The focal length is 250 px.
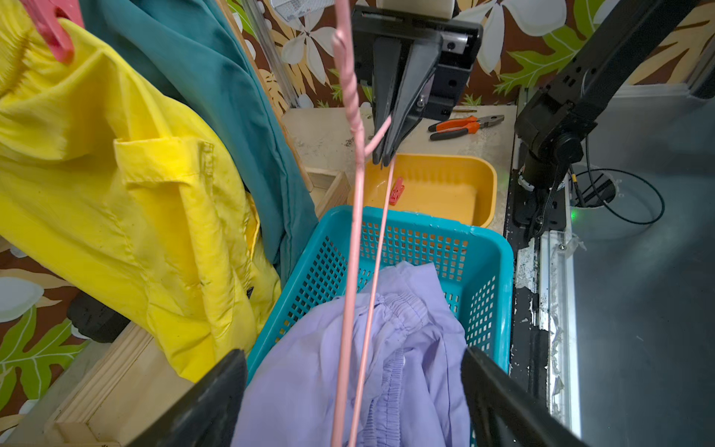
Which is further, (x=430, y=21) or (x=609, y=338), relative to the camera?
(x=609, y=338)

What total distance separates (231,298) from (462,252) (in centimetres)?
28.6

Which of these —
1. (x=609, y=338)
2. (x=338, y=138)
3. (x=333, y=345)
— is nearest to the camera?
(x=333, y=345)

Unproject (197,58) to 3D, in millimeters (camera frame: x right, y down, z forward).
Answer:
(-102, -98, 161)

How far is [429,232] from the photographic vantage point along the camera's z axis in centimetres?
35.0

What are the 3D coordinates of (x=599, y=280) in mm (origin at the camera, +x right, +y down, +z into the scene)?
(334, 77, 344)

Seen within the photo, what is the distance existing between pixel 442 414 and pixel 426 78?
11.52 inches

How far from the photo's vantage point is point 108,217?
26.1 cm

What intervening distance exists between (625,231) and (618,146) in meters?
0.182

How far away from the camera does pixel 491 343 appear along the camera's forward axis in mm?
255

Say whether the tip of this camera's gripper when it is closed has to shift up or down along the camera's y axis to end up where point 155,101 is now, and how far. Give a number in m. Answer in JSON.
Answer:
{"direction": "up", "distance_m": 0.112}

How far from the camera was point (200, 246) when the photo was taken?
0.175m

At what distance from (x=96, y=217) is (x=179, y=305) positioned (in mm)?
123

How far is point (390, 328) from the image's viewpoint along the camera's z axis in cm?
25.3

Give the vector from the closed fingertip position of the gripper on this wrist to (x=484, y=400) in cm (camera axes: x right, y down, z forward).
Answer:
(4.1, 0.4, -1.5)

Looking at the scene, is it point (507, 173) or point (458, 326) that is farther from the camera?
point (507, 173)

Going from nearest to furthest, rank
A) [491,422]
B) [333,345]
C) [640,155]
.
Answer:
[491,422] → [333,345] → [640,155]

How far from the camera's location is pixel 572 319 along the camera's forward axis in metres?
0.327

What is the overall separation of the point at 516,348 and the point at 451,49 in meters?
0.337

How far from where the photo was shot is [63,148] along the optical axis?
171 millimetres

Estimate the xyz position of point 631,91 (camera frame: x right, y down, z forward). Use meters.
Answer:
(0.571, -0.251, 0.520)

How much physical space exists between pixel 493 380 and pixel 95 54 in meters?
0.215

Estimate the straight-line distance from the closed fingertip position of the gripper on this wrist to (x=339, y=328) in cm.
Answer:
17.9

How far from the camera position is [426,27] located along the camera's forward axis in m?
0.179

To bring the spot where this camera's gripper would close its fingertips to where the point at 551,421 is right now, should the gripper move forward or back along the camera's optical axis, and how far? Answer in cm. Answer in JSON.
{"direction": "back", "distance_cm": 3.3}

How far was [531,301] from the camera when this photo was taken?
353mm

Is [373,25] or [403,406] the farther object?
[403,406]
